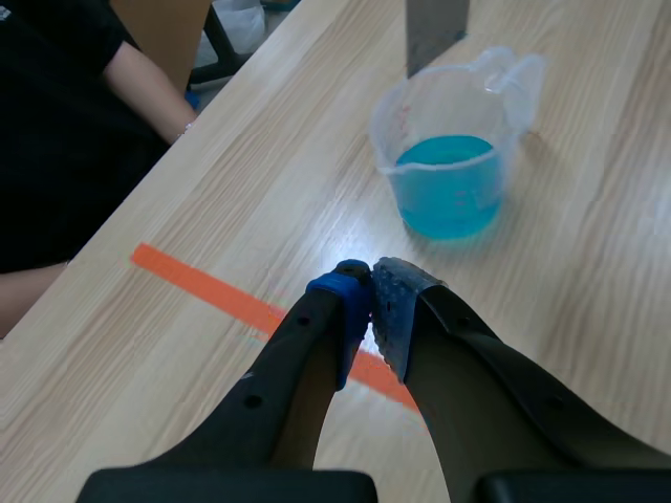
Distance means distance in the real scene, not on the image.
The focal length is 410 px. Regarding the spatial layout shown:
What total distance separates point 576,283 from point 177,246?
313mm

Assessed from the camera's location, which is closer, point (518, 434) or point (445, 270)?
point (518, 434)

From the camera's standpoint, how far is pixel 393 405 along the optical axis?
25.0 cm

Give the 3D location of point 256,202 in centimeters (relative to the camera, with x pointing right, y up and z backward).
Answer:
(-7.3, 5.1, -36.9)

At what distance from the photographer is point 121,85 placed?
633mm

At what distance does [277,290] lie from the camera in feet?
1.03

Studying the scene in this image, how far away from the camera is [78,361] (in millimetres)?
329

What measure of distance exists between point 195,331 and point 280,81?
0.29 metres

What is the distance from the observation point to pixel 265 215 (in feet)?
1.17

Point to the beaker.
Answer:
(453, 157)

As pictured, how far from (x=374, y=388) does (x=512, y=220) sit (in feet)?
0.50

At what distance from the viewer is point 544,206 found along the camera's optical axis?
292 mm

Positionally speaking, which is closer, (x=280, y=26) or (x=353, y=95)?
(x=353, y=95)

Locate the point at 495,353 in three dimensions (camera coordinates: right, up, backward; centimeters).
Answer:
(3.0, -1.8, -7.9)

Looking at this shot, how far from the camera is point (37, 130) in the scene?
499 mm

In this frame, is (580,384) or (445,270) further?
(445,270)

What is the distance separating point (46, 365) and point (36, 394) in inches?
0.94

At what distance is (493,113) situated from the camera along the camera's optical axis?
0.27 meters
